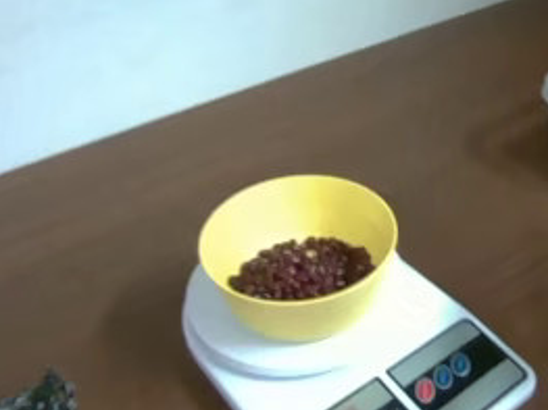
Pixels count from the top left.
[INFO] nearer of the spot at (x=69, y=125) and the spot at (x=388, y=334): The spot at (x=388, y=334)
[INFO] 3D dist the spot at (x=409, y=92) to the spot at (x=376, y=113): 2.4 inches
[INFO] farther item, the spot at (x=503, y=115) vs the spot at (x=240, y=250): The spot at (x=503, y=115)
